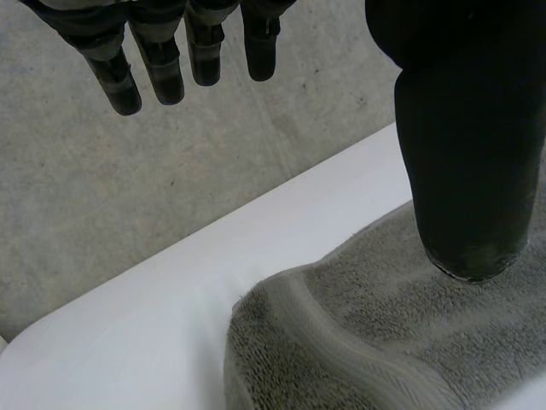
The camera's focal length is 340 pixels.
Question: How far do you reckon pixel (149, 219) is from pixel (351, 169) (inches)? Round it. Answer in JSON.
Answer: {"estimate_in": 15}

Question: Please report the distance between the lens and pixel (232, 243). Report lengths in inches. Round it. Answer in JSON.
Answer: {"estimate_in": 21}

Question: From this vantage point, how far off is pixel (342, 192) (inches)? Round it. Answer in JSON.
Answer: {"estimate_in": 22}

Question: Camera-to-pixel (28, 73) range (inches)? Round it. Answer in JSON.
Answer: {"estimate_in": 19}

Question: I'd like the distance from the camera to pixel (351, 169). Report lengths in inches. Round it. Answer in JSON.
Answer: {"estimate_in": 24}

